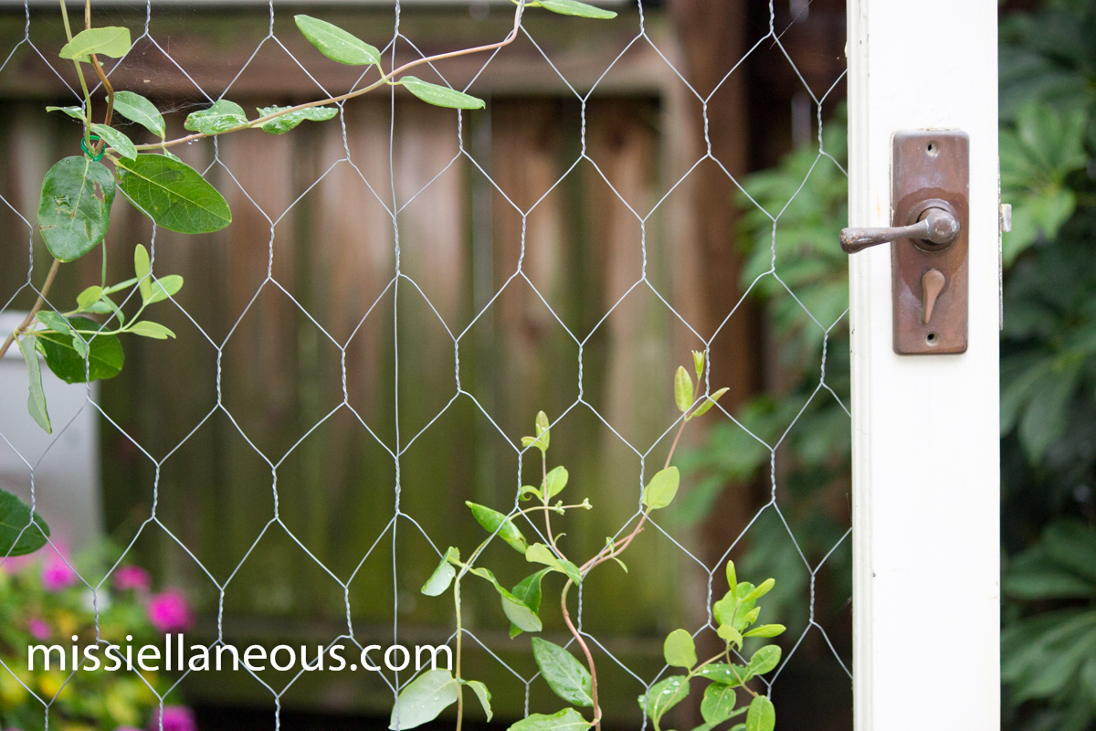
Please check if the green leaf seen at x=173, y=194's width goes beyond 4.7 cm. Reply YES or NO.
NO
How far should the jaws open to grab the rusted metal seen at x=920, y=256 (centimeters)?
3.3
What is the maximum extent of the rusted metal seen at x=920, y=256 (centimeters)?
9.4
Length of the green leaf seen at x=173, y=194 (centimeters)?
5.2
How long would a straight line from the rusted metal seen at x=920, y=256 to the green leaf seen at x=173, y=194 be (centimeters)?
31.4
